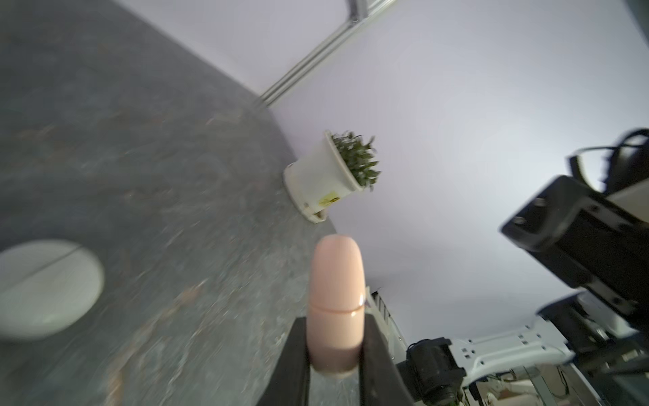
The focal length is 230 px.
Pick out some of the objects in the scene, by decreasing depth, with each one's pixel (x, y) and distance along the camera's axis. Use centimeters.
- white round object: [321, 178]; 51.9 cm
- white potted plant: [339, 166]; 49.4 cm

